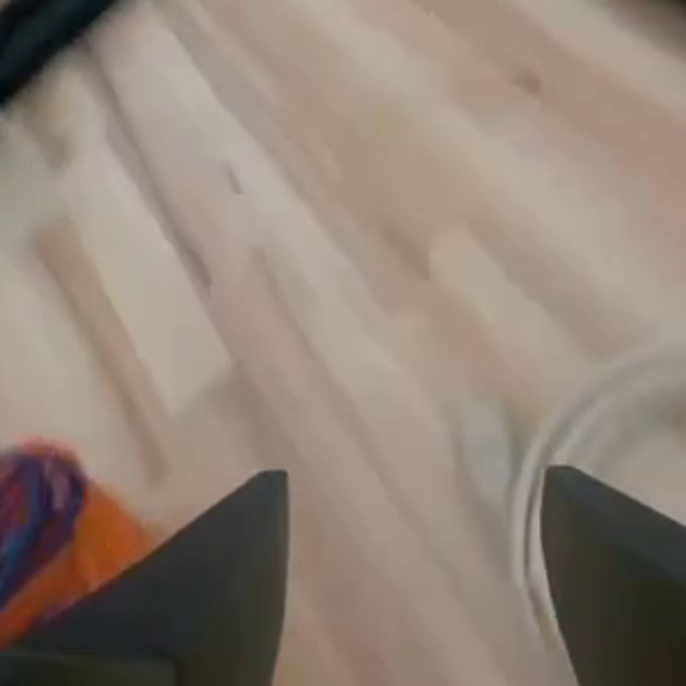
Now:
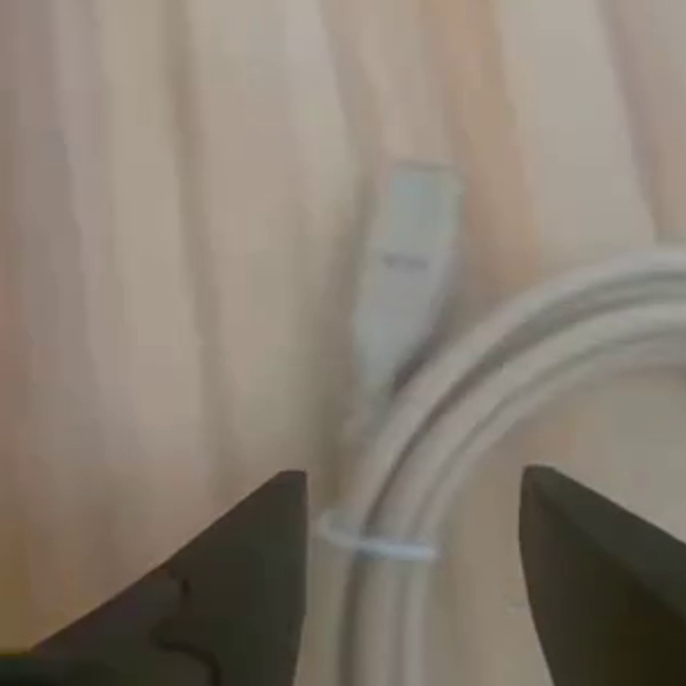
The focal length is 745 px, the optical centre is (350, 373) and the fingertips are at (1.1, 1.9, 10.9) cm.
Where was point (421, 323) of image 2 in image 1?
[505, 467]
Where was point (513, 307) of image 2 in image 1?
[541, 432]
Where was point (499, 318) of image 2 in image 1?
[537, 441]
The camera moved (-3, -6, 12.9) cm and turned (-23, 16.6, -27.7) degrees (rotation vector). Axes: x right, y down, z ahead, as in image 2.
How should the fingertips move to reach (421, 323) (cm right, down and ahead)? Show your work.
In image 1: (505, 467)
Lens distortion: small
With the camera's turn undone = (505, 467) rotated by (23, -16.6, 27.7) degrees = (304, 183)
Shift in y = 183 - 323 = -140 px
Pixels from centre = 183 - 373 = -190 px
Depth = (focal length * move down - pixels from centre * move ahead) / shift = (745 * (-6) - (-190) * 12.9) / (-140) = (-4470 - (-2451)) / (-140) = -2019 / (-140) = 14.4 cm
Right of the camera = (x - centre x) * depth / focal length = (421 - 350) * 14.4 / 745 = 1.4 cm
Down from the camera = (y - centre y) * depth / focal length = (323 - 373) * 14.4 / 745 = -1.0 cm
From the fingertips = (right, down, depth) - fingertips = (1.4, -1.0, 14.4) - (1.1, 1.9, 10.9) = (0.3, -2.9, 3.5) cm
Between the fingers? no
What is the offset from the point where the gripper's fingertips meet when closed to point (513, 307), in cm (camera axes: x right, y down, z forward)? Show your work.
In image 1: (541, 432)
Lens distortion: small
With the camera's turn undone = (541, 432) rotated by (23, -16.6, 27.7) degrees = (353, 169)
Shift in x = 353 - 513 = -160 px
Pixels from centre = 353 - 350 = 3 px
Depth = (focal length * move right - pixels from centre * move ahead) / shift = (745 * (-3) - 3 * 12.9) / (-160) = (-2235 - 38.7) / (-160) = -2273.7 / (-160) = 14.2 cm
Right of the camera = (x - centre x) * depth / focal length = (513 - 350) * 14.2 / 745 = 3.1 cm
Down from the camera = (y - centre y) * depth / focal length = (307 - 373) * 14.2 / 745 = -1.3 cm
From the fingertips = (right, down, depth) - fingertips = (3.1, -1.3, 14.2) - (1.1, 1.9, 10.9) = (2.0, -3.2, 3.3) cm
Between the fingers? no
